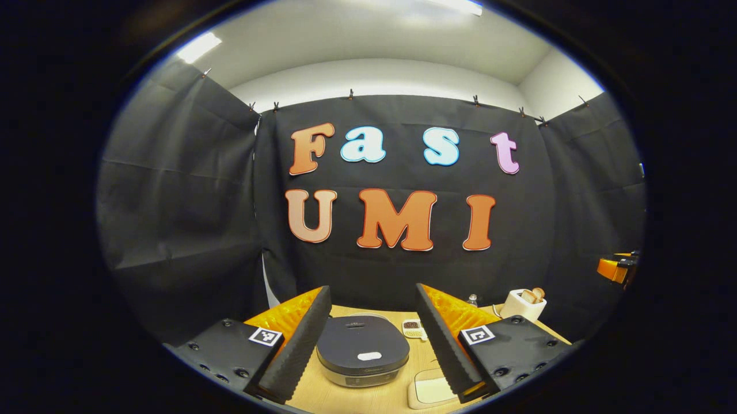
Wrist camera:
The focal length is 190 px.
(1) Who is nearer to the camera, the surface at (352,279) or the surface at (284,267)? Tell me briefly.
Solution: That's the surface at (352,279).
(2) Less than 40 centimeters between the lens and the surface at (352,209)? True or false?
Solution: false
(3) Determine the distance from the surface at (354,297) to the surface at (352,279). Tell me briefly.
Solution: Looks like 13.4 centimeters.
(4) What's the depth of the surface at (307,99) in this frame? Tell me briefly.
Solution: The camera is 97.1 centimeters from the surface at (307,99).
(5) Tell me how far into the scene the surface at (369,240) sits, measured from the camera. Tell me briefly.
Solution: It's about 87.7 centimeters away.
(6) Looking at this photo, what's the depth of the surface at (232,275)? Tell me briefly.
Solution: About 73.1 centimeters from the camera.
